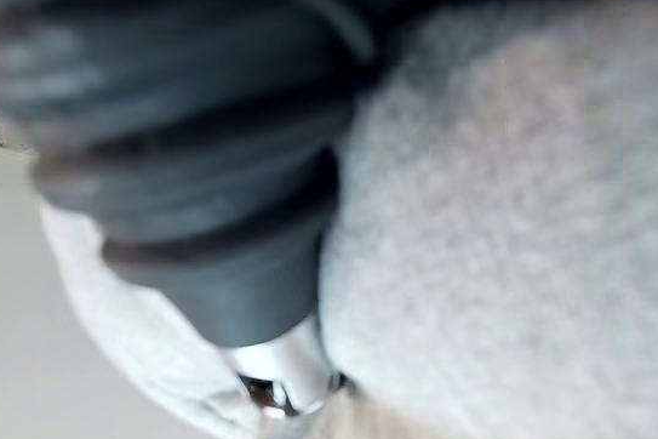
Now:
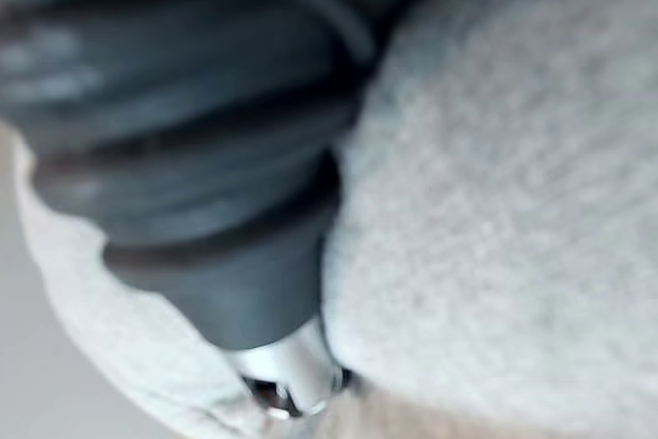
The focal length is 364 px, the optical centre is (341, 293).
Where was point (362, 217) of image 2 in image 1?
moved
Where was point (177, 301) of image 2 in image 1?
on the gripper
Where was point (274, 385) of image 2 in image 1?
on the gripper
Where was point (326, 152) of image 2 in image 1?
on the gripper
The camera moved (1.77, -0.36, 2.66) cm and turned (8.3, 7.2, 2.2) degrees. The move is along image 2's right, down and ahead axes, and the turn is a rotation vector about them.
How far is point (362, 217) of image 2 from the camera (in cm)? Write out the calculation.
Match in image 1: it moved, so can't triangulate
Depth by eye: about 6.1 cm
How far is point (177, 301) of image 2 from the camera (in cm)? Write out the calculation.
Match in image 1: it moves with the camera, so can't triangulate
Depth by eye: about 6.1 cm
